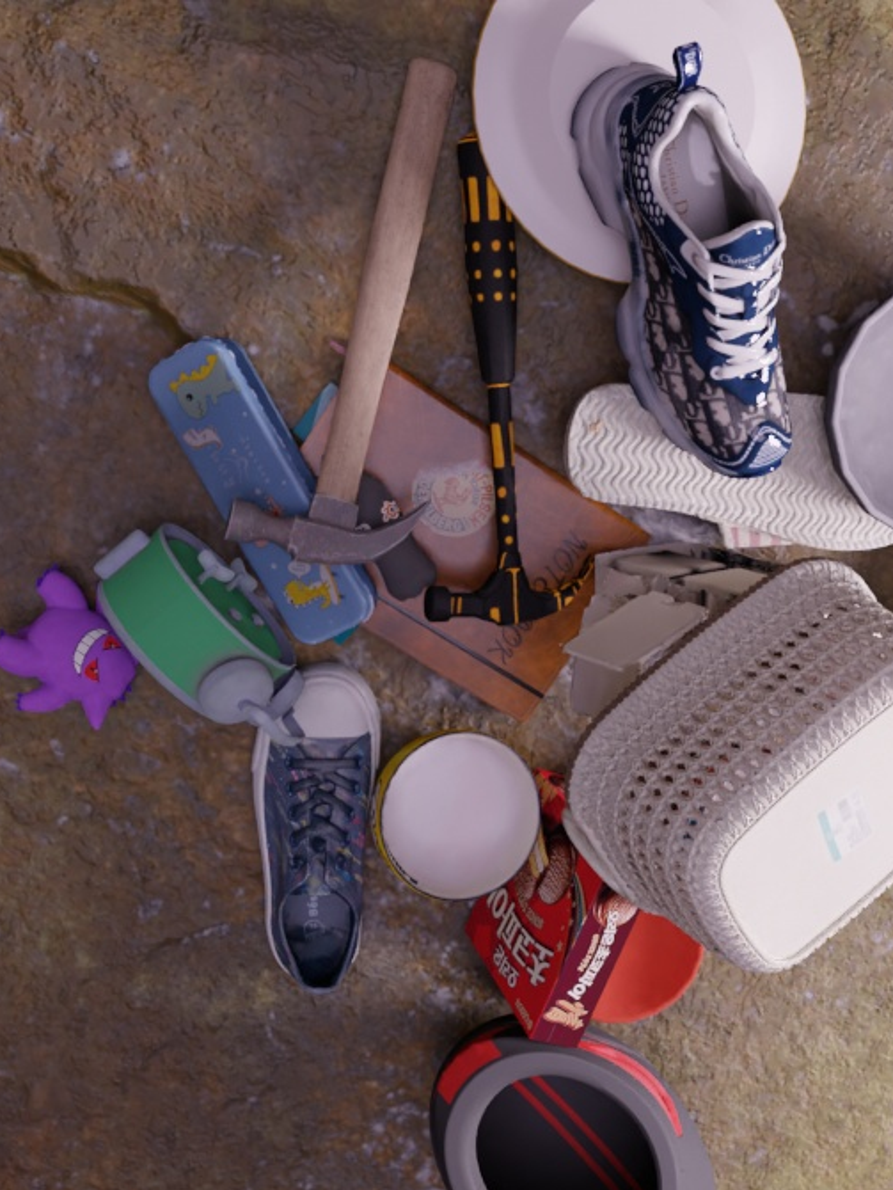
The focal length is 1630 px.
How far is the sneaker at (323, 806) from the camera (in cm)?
111.6
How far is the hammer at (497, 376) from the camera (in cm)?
107.5
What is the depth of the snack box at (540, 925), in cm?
111.9
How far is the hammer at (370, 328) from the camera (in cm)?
104.1
